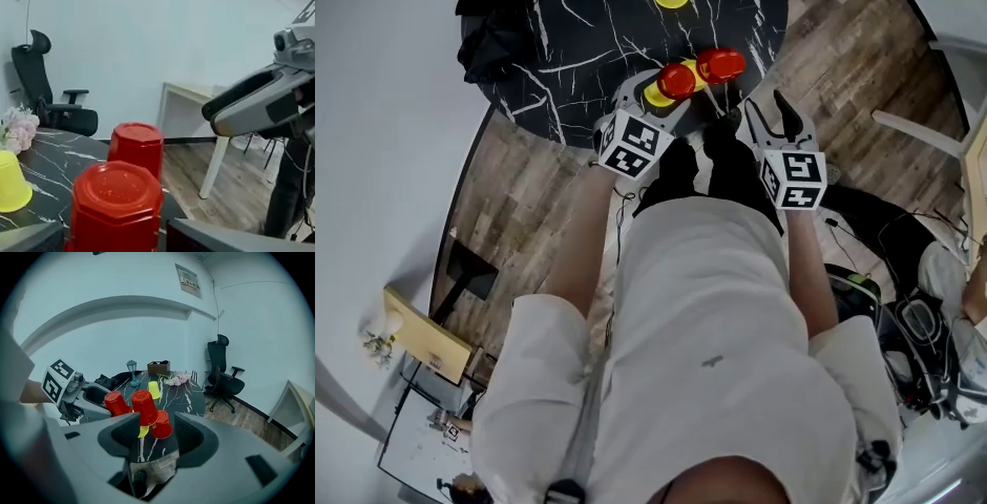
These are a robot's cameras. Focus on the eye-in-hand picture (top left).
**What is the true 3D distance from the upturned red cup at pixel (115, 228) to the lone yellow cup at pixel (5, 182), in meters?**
roughly 0.23 m

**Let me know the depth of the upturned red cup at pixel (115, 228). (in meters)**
roughly 0.07 m

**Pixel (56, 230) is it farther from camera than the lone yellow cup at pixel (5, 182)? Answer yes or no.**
no

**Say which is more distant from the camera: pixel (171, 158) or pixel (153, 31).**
pixel (171, 158)

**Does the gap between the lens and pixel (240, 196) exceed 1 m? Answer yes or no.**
yes

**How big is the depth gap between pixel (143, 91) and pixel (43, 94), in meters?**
roughly 0.62 m

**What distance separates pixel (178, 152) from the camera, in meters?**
roughly 2.10 m

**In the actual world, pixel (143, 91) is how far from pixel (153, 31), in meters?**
roughly 0.60 m

